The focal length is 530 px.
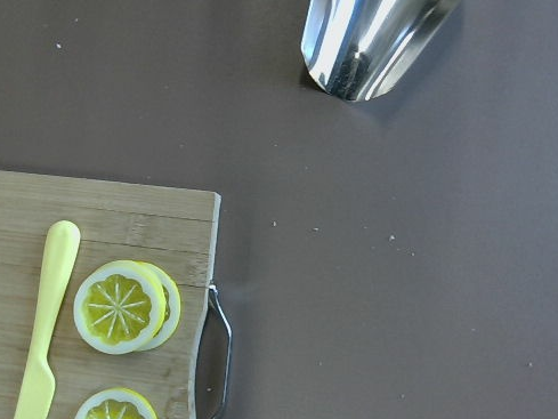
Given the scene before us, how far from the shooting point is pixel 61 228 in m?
0.349

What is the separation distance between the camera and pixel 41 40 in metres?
0.386

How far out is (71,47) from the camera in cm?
38.5

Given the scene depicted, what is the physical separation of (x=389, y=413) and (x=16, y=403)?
0.825ft

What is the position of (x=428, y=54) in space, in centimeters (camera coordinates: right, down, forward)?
(10.4, -10.8, 37.1)

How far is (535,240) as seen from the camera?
0.359 m

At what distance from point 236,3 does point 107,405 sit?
0.955ft

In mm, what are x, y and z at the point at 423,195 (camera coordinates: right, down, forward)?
(99, -9, 364)

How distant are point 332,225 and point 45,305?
201mm

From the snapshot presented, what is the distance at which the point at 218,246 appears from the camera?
36.8cm

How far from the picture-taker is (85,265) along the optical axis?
354mm

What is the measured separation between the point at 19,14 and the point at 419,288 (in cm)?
35.1

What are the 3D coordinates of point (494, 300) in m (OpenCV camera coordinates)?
(0.144, 0.061, 0.357)

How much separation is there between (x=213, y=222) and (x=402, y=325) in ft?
0.477

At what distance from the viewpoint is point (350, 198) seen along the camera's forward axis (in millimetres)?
367

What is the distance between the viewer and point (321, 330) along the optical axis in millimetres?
361

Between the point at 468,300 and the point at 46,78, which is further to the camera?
the point at 46,78

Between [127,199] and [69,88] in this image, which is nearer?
[127,199]

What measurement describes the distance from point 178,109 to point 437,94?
0.182m

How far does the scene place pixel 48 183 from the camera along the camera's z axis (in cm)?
36.1

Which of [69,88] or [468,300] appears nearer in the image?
[468,300]
